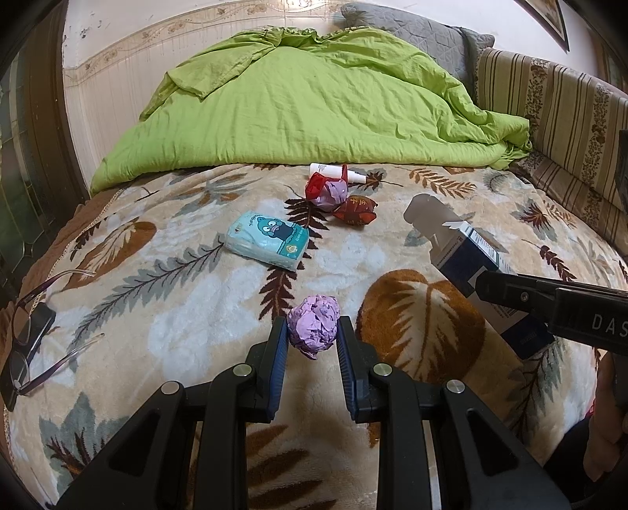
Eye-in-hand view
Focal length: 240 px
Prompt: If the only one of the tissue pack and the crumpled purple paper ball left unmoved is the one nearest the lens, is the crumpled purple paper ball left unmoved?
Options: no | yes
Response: yes

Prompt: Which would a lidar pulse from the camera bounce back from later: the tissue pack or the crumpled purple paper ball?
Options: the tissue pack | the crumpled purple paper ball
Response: the tissue pack

